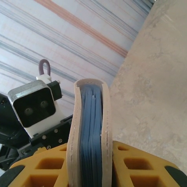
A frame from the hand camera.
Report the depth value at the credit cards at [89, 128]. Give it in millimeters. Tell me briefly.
The depth is 73 millimeters.

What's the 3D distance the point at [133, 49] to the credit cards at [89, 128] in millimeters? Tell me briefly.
It's about 644 millimeters.

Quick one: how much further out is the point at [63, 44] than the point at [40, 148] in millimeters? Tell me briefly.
The point at [63, 44] is farther by 482 millimeters.

